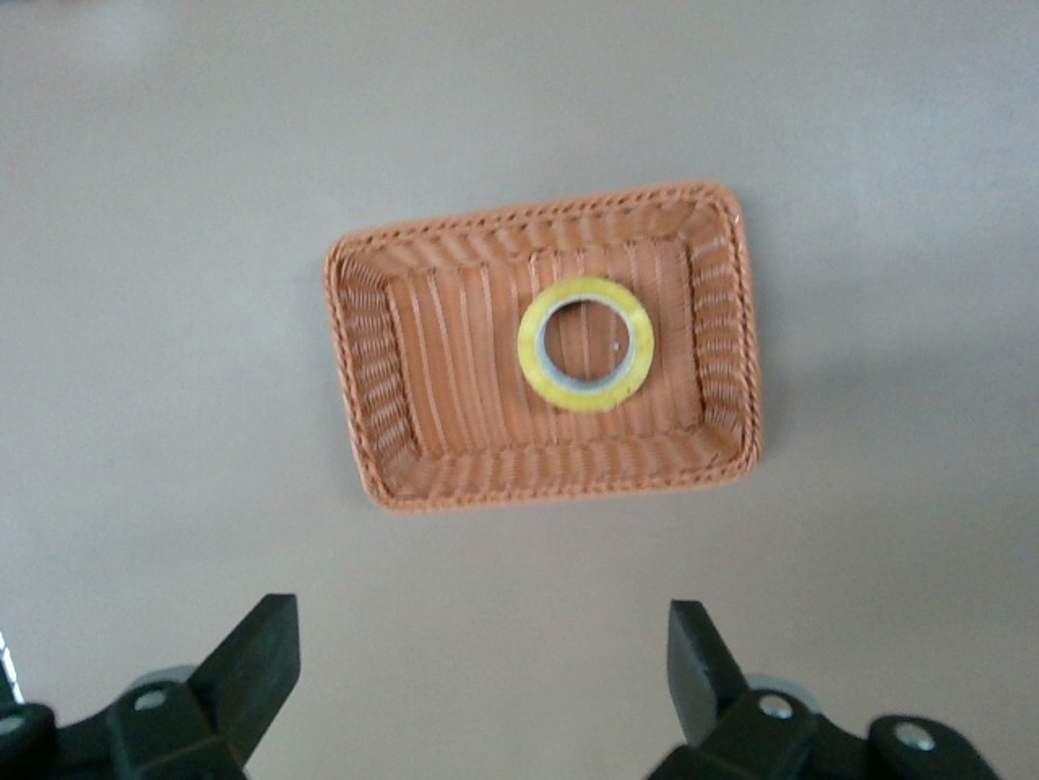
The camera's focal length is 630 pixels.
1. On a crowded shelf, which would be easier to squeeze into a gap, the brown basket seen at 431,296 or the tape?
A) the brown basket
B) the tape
B
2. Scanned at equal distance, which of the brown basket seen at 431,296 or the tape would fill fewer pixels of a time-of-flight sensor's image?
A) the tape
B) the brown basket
A
